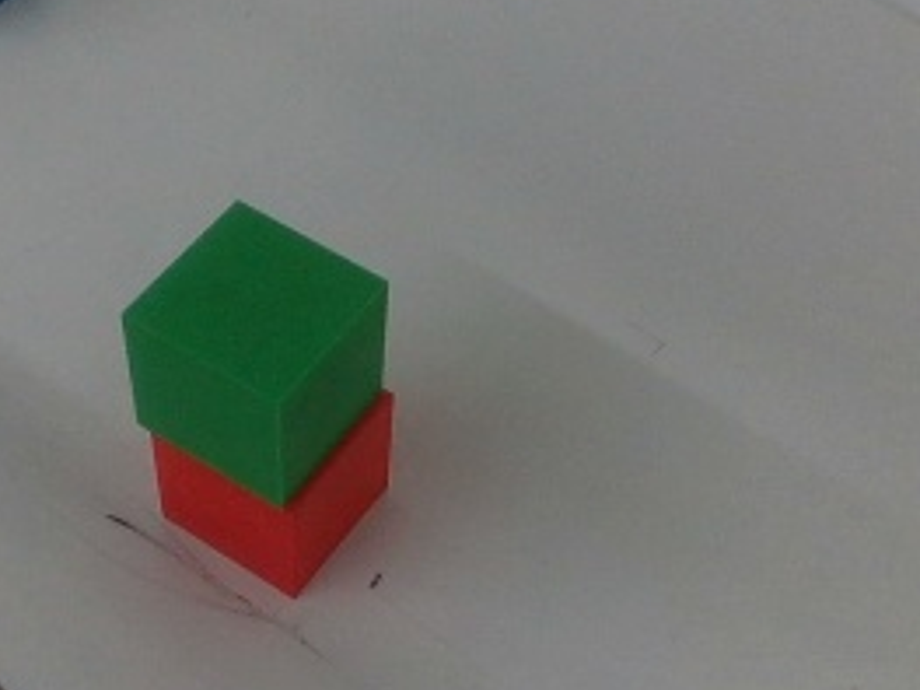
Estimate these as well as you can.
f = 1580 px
Depth reading at the green cube located at 260,316 (millimetres)? Answer in a sentence.
The green cube located at 260,316 sits about 409 millimeters away.
Is the green cube located at 260,316 small enough across to fit a 95 millimeters opening? Return a boolean.
True
